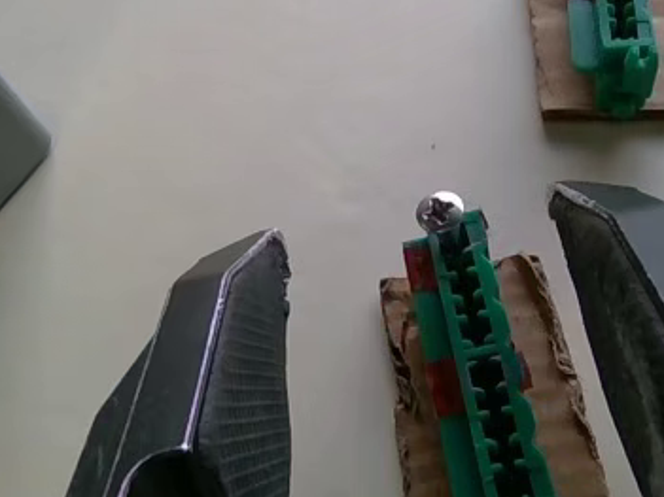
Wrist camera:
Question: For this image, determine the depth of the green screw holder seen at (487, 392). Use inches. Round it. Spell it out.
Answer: Four inches.

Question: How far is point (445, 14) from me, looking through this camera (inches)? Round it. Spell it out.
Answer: Six inches.

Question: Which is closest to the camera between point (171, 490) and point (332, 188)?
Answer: Point (171, 490).

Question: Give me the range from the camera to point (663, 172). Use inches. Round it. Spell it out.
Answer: Five inches.

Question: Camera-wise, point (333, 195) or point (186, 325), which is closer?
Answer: Point (186, 325).

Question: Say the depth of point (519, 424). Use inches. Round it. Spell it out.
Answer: Four inches.

